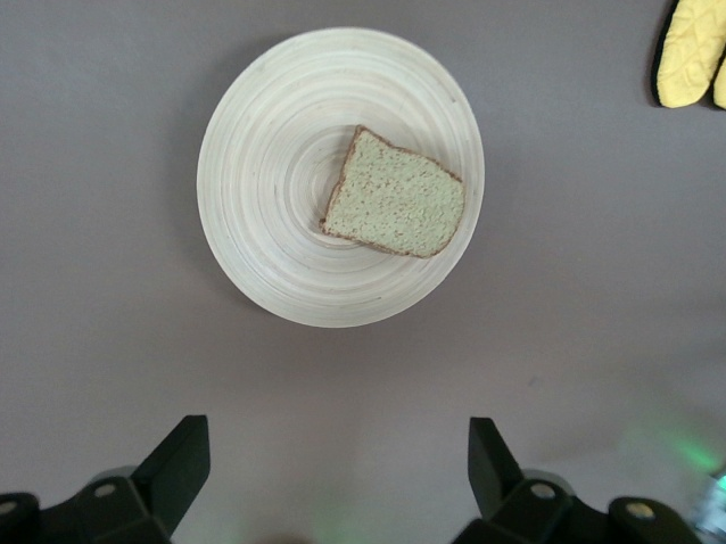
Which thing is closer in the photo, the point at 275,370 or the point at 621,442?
the point at 275,370

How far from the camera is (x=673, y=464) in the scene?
90.0 centimetres

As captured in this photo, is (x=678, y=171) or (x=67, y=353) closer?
(x=67, y=353)

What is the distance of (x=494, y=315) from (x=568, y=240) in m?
0.146

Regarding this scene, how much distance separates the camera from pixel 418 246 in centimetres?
49.6

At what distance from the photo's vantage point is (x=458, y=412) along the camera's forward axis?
657 mm

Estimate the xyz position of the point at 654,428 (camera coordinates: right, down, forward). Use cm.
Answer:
(56.3, 30.2, 83.4)

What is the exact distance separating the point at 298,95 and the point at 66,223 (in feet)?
0.829

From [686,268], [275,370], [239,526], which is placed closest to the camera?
[275,370]

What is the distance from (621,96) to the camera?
21.88 inches

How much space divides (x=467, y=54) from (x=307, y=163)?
21.4 cm

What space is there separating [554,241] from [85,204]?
559 mm

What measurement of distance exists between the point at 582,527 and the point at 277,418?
510mm

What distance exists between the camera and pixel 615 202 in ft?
2.005

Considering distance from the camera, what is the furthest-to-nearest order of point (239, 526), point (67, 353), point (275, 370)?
1. point (239, 526)
2. point (275, 370)
3. point (67, 353)

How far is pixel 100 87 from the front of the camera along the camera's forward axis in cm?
39.1

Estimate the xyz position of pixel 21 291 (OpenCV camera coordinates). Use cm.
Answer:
(-33.1, 1.9, 42.6)

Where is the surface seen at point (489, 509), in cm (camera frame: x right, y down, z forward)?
(3.6, 6.7, 12.3)

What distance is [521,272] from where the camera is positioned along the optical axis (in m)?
0.604

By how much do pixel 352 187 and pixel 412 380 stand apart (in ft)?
0.954

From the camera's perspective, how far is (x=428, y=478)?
2.256 feet

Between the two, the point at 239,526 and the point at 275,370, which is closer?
the point at 275,370

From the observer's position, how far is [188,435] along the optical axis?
13.5 cm
